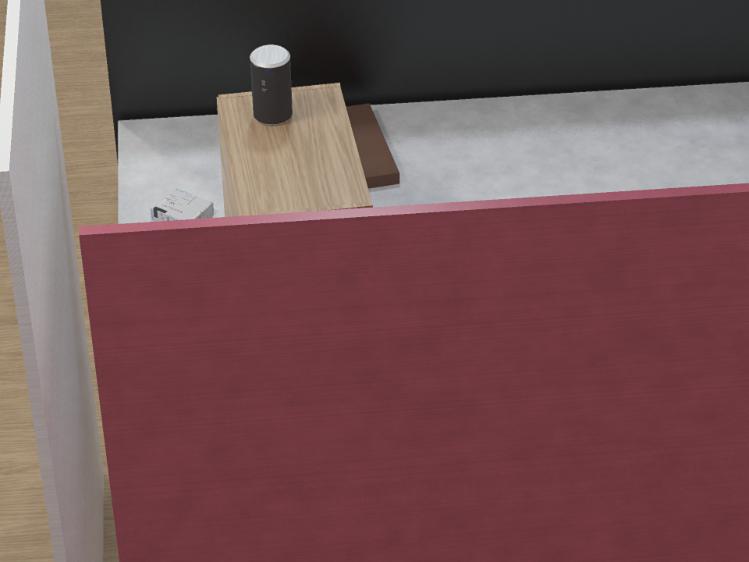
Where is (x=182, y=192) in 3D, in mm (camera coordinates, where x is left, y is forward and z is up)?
(348, 3827, 160)

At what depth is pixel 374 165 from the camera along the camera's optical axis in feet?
12.76

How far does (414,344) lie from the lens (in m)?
3.12

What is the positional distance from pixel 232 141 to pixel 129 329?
55.4cm

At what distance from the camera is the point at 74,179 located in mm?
5493

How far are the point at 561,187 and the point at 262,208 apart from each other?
73.7 cm

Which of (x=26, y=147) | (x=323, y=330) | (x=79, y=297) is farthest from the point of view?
(x=79, y=297)

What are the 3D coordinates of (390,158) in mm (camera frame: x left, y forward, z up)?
(-30, 3905, 227)

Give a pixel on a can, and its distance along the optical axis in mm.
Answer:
(271, 85), 3476 mm

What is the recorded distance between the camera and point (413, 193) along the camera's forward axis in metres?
3.86

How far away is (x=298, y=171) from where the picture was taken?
3431 millimetres

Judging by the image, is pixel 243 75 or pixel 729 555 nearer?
pixel 729 555

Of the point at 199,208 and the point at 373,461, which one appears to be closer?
the point at 373,461

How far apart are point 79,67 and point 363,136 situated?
2.12 meters

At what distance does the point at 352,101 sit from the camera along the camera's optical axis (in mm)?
4092

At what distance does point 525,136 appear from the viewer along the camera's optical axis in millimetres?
4001

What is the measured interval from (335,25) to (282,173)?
637 millimetres

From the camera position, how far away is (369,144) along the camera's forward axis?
394.0 cm
